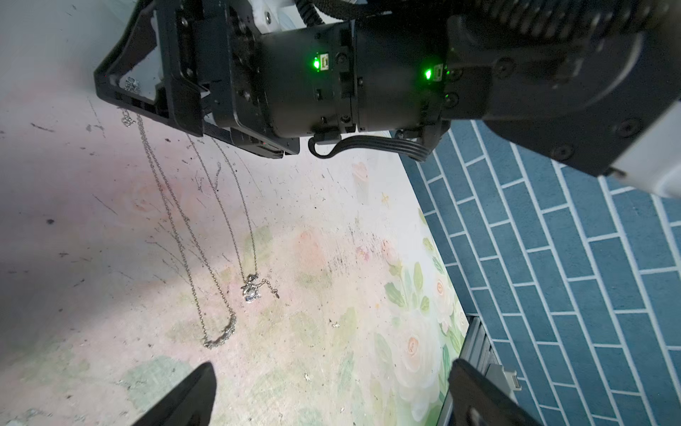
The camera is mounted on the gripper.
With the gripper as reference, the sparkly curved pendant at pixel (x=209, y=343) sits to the left.
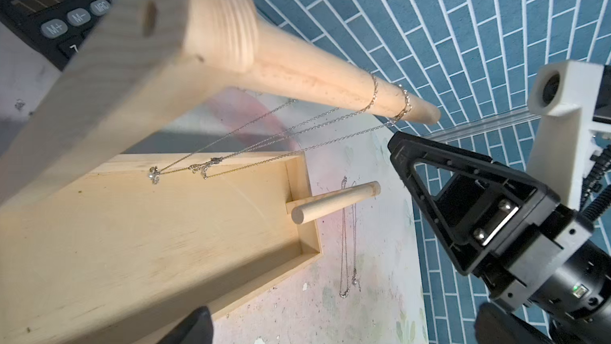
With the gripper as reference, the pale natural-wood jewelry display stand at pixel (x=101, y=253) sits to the left.
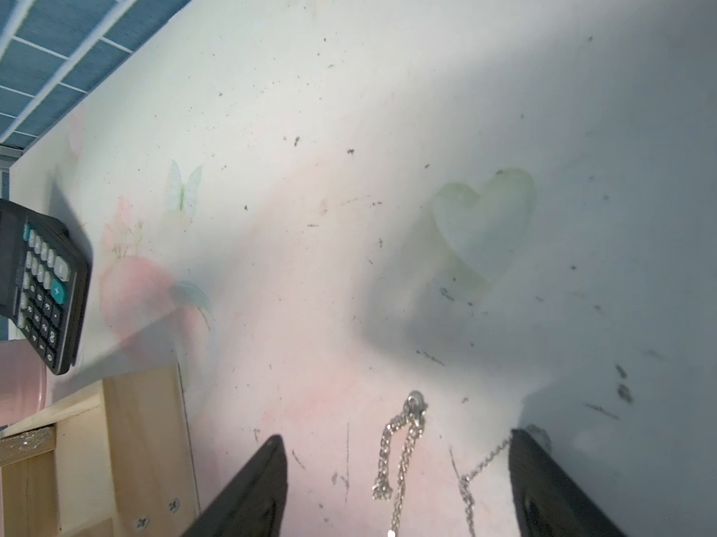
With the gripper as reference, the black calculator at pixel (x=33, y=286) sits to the left.
